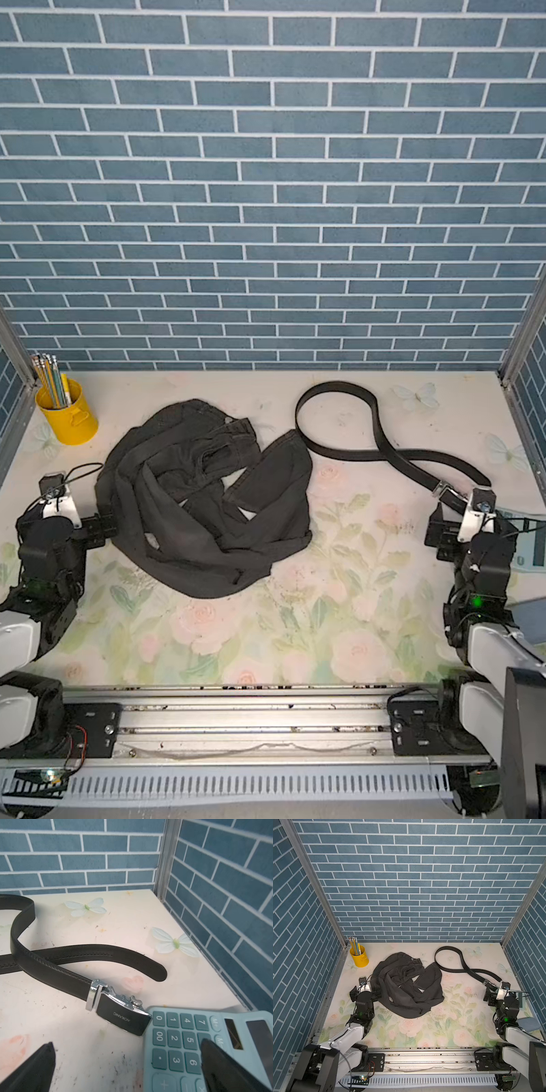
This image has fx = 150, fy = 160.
In this wrist-cam shot, is the calculator at column 174, row 1031 on the left or the right side of the fingers? Answer: right
Tell me the gap between the fingertips and the belt at column 68, row 954. (in centimeters) No need to be exact. Answer: 20
How far ahead, along the approach direction, is the calculator at column 174, row 1031 from the gripper fingers? (in centimeters) No need to be exact. Answer: 7
